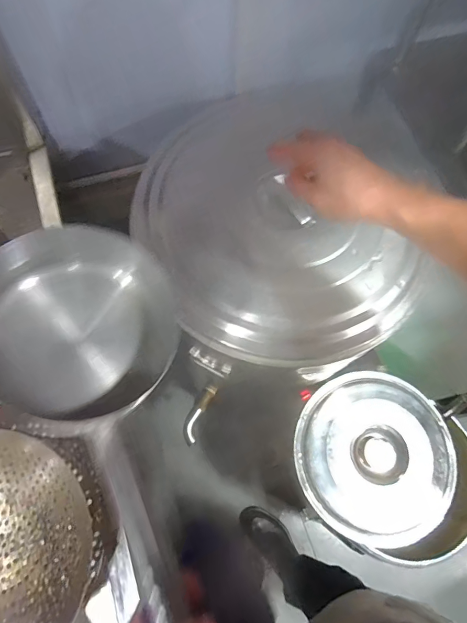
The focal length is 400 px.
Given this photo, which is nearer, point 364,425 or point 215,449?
point 364,425

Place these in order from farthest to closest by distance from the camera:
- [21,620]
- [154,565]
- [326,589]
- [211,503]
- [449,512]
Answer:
[211,503]
[326,589]
[449,512]
[21,620]
[154,565]

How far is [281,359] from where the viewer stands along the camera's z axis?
2.019ft

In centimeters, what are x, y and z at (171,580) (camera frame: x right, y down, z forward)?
(-4.7, 20.5, 30.2)

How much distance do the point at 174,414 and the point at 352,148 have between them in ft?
3.49

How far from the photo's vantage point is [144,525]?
32.1cm

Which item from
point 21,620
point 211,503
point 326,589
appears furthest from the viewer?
point 211,503

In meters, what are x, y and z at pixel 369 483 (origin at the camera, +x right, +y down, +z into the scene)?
(0.283, 0.358, 0.824)

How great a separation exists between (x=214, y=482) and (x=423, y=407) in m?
0.71

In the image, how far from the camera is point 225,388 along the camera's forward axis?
1.27 metres

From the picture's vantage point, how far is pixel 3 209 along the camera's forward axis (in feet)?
2.39

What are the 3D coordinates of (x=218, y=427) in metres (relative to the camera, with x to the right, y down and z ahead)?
(-0.050, 0.375, 1.272)

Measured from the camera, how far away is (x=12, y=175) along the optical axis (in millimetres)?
752

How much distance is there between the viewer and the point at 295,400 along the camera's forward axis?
126.9cm

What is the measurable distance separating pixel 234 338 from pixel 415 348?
71.5 centimetres

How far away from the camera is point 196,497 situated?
1.25 meters

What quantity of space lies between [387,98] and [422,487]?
32.72 inches

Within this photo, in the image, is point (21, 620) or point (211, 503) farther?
point (211, 503)

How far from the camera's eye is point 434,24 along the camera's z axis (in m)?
0.76

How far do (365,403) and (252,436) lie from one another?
502mm

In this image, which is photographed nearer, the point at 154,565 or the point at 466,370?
the point at 154,565

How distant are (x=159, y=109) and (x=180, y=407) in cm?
86.9

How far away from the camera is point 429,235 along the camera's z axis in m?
0.36
